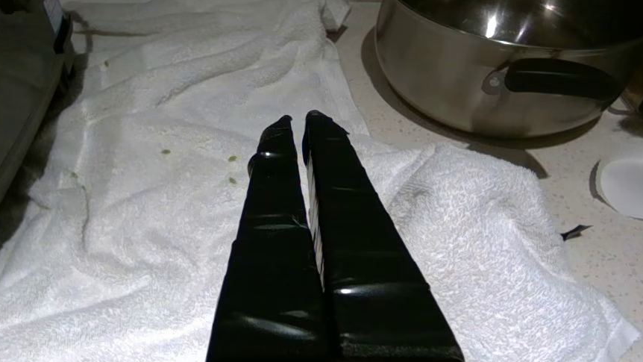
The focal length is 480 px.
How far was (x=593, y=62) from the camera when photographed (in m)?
0.396

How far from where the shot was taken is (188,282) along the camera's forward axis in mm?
345

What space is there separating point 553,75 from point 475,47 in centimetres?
7.2

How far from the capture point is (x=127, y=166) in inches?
16.30

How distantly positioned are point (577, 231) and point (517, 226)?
118mm

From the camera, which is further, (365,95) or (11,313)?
(365,95)

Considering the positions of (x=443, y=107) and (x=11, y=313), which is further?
(x=443, y=107)

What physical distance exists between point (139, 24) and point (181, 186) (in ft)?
0.873

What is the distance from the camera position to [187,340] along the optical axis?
0.319 m

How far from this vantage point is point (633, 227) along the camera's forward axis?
42.8cm

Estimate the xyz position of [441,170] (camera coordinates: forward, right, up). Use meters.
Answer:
(0.335, 0.078, 0.007)

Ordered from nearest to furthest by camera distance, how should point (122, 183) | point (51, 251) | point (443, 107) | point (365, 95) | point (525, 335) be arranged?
point (525, 335) → point (51, 251) → point (122, 183) → point (443, 107) → point (365, 95)

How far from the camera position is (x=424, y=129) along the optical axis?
19.34 inches

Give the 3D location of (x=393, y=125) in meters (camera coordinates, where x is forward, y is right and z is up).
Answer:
(0.491, 0.068, 0.055)

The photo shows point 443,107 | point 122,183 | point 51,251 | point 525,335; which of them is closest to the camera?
point 525,335

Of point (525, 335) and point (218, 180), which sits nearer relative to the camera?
point (525, 335)

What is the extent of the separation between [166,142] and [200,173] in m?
0.054

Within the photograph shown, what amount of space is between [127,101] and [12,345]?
0.247 m

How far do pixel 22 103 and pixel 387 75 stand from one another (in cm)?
33.7

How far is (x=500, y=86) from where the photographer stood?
16.53 inches

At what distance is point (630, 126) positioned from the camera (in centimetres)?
50.9

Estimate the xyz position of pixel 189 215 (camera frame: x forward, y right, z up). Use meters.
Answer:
(0.384, -0.109, -0.028)

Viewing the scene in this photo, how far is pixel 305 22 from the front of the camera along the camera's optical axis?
53.0cm
